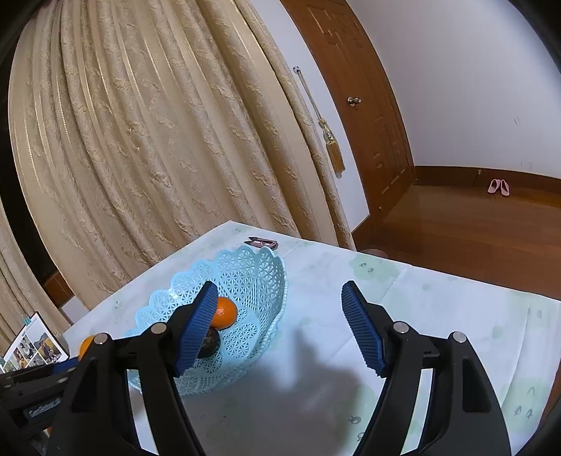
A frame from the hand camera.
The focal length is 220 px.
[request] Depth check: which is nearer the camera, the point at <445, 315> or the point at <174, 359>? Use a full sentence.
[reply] Looking at the point at <445, 315> and the point at <174, 359>, what sits nearer the lens is the point at <174, 359>.
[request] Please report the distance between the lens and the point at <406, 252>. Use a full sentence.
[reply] As far as I can tell, the point at <406, 252> is 124.0 cm from the camera.
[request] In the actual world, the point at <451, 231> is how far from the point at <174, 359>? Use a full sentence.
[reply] Taking depth into account, the point at <451, 231> and the point at <174, 359> are 166.9 cm apart.
